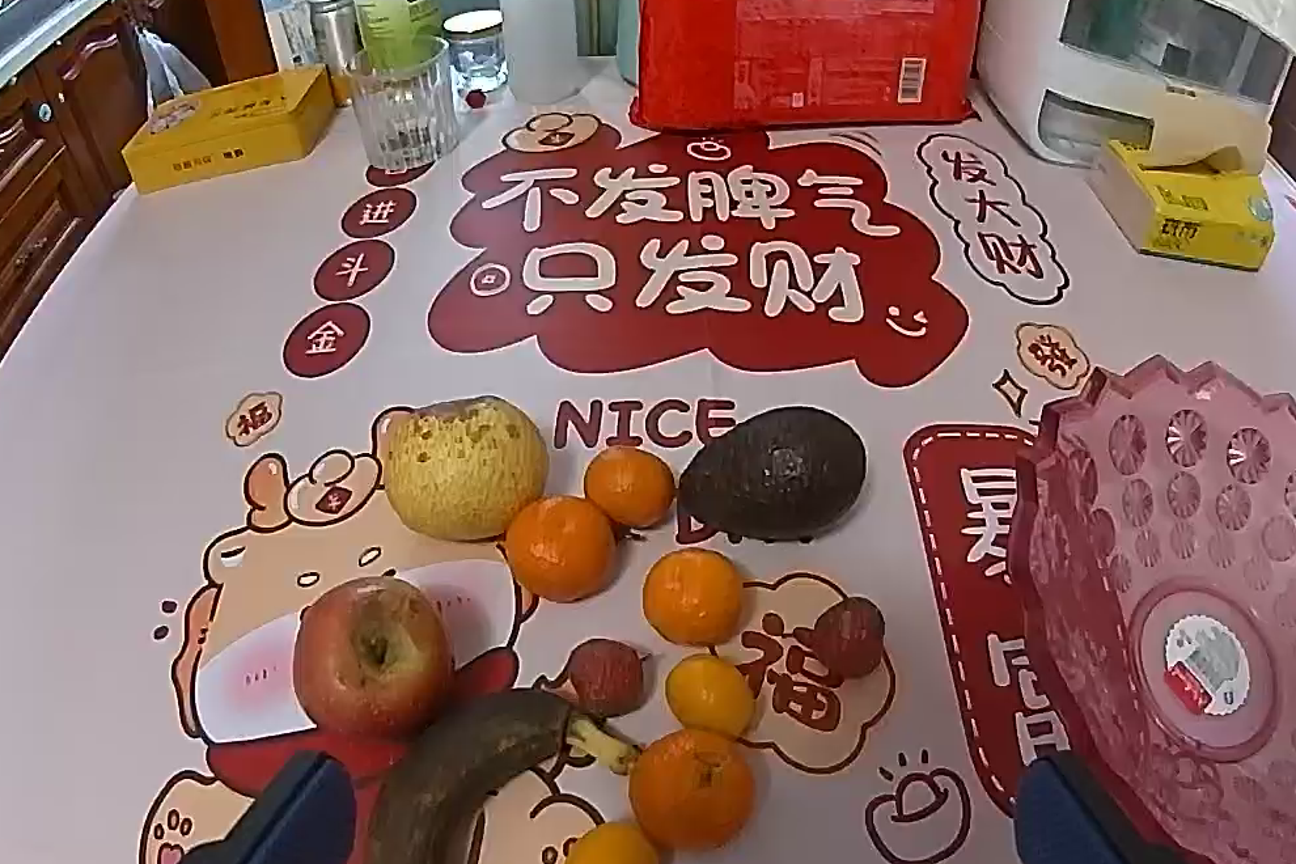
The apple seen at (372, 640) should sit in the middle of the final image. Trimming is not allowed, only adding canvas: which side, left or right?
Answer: Left
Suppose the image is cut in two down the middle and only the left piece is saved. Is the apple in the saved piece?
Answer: Yes
